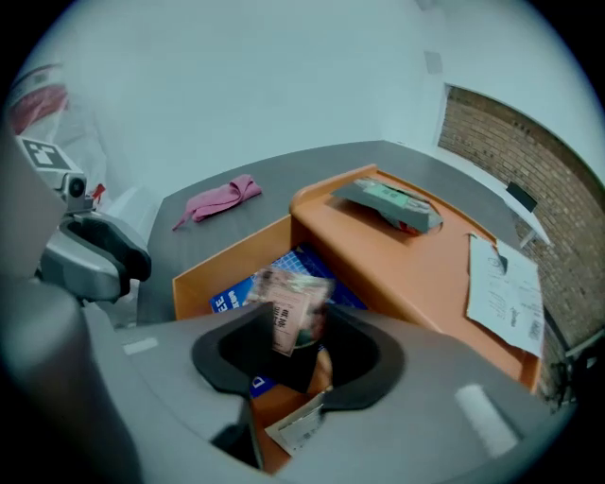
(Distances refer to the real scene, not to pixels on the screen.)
point <408, 313> ↔ point <274, 135> distance ... 57.9 centimeters.
point <388, 164> depth estimate ... 40.4 centimeters.
3D dist point <388, 164> to point <320, 145> ... 31.0 centimeters.
spatial distance point <187, 179> to point <286, 257> ... 46.6 centimeters.
point <187, 179> z-depth ... 37.5 centimeters.
camera range to point <408, 313> ... 6.3 centimeters.
